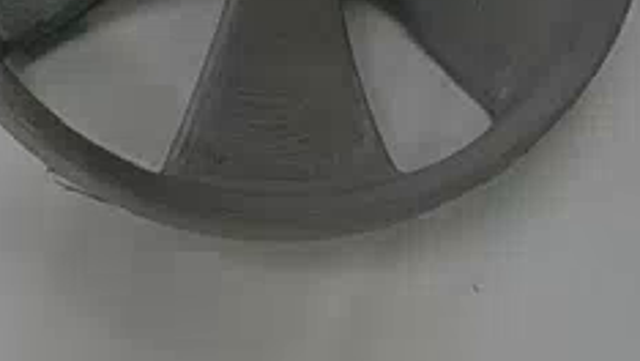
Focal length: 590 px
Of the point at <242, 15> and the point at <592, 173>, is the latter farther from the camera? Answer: yep
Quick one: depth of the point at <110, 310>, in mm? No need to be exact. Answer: 229 millimeters
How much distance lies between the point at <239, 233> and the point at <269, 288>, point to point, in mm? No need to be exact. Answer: 44 millimeters
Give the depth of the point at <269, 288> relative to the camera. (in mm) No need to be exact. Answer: 245 millimeters
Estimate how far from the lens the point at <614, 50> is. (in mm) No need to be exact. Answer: 296 millimeters
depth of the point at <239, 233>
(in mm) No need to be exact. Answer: 210 millimeters
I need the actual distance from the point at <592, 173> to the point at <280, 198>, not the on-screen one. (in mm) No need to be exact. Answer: 152 millimeters
